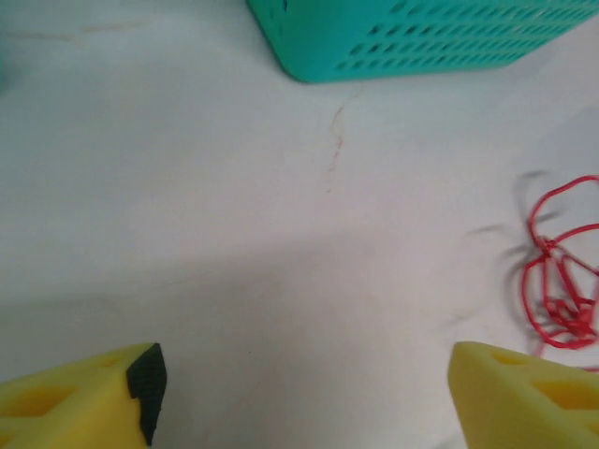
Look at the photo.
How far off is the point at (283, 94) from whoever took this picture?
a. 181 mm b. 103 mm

a

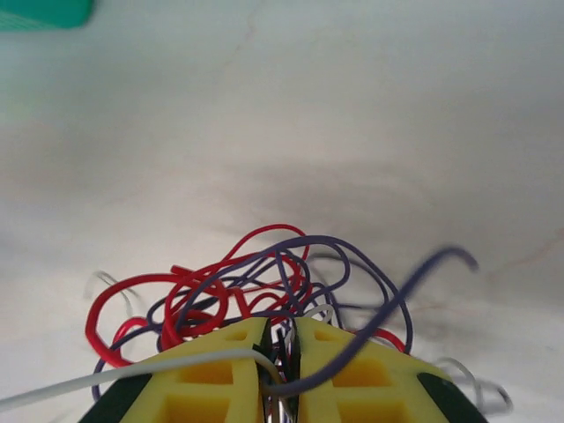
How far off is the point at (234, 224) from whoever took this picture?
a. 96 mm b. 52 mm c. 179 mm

c

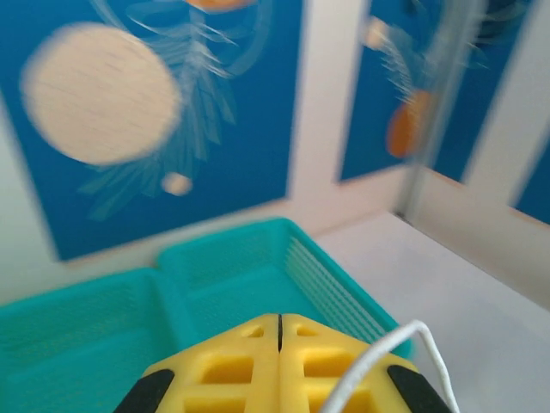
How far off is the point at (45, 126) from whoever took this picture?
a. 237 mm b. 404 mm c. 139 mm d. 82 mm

b

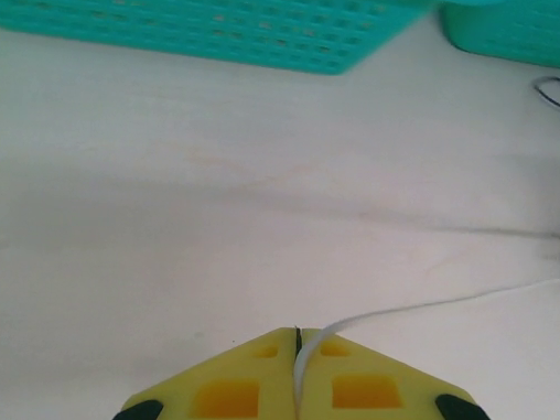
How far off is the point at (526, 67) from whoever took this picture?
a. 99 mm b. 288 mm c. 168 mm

b

